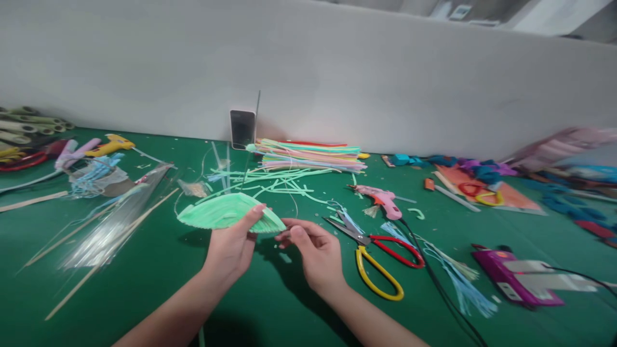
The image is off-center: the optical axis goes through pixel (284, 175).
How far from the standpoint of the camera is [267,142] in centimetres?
44.5

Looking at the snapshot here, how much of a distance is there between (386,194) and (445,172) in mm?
346

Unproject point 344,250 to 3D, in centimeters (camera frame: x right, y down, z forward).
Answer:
(11.7, 19.3, 30.0)

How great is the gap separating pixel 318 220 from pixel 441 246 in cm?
27.2

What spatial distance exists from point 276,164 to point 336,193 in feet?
0.648

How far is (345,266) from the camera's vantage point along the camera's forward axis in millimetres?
280

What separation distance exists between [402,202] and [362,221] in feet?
0.515

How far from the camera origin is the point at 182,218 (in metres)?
0.218

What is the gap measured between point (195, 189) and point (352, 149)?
44.3cm

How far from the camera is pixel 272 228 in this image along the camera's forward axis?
21.5 centimetres

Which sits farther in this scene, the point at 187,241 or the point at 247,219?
the point at 187,241

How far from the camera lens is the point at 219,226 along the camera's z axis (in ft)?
0.715

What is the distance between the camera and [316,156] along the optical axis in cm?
45.4

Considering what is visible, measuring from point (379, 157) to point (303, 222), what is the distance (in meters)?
0.506

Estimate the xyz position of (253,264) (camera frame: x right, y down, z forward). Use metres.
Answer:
(-0.054, 0.206, 0.268)

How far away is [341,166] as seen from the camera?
456 mm

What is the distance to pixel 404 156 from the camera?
53.3 cm

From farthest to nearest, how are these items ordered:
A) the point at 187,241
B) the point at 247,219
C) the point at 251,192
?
the point at 251,192 → the point at 187,241 → the point at 247,219

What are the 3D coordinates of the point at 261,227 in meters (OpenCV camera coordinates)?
(-0.032, 0.097, 0.218)

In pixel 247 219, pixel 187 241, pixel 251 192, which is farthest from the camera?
pixel 251 192

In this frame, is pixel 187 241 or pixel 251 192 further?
pixel 251 192

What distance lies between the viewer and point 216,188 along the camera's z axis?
1.260 ft
